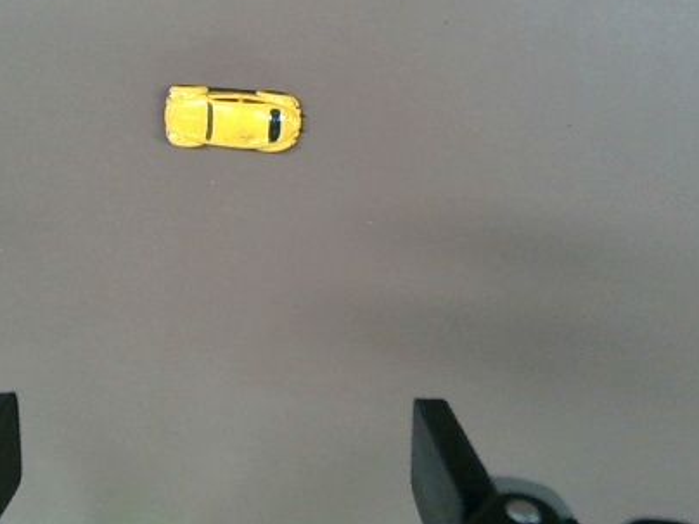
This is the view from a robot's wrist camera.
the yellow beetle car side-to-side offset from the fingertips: 1.3 cm right.
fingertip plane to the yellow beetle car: 34.9 cm.
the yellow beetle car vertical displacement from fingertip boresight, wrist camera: 5.5 cm up.
